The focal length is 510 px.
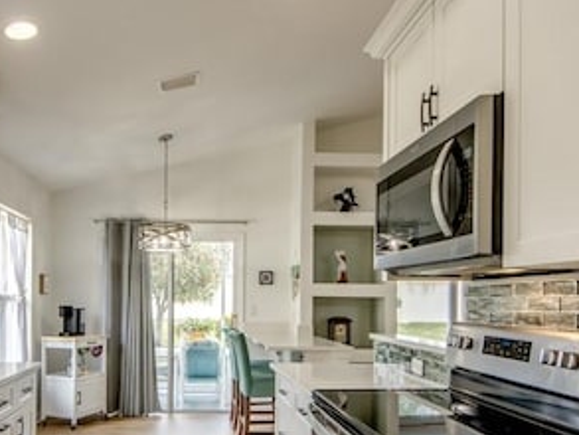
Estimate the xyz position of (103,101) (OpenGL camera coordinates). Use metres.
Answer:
(-1.23, 0.74, -3.30)

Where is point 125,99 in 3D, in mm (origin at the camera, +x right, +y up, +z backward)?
(-1112, 764, -3374)

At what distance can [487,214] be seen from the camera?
141 centimetres

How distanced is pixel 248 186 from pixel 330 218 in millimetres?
1134

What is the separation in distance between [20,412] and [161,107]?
2.30 metres

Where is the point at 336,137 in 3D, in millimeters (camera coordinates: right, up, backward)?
(396, 736, -5297)

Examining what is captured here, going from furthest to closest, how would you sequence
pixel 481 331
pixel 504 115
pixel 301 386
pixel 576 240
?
pixel 301 386, pixel 481 331, pixel 504 115, pixel 576 240

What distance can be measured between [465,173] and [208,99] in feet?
8.79

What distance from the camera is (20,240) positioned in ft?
14.2

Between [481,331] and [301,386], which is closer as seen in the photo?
[481,331]

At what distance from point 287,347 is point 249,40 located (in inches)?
79.6

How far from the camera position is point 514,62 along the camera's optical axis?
1442mm

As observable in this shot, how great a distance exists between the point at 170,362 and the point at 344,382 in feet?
11.0

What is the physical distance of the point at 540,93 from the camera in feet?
4.37

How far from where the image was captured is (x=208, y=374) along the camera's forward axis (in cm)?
530

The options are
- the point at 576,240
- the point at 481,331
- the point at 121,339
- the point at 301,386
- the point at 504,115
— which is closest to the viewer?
the point at 576,240

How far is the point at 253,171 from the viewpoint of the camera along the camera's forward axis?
5631mm

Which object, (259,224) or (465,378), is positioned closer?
(465,378)

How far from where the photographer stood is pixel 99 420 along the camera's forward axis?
462 centimetres

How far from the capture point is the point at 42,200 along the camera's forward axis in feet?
16.1

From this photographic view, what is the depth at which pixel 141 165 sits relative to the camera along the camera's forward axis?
5.09 metres

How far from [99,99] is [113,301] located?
2.50 m

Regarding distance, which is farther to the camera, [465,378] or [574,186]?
[465,378]
